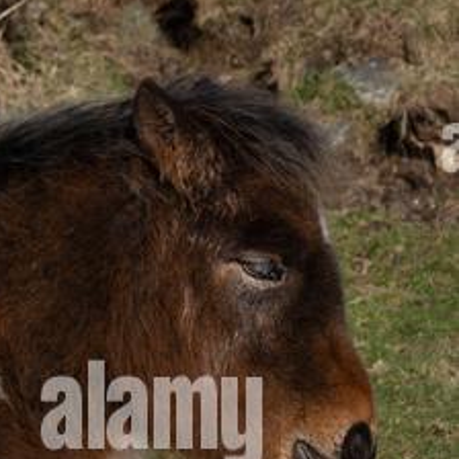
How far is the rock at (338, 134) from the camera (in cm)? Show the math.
Edge pixels: (337, 119), (337, 148)
Real size: about 18.5 cm
Apparent size = 148 - 119 = 29 px
Focal length: about 1860 px
Distance from the camera = focal length * real size / apparent size = 1860 * 18.5 / 29 = 1186.6 cm
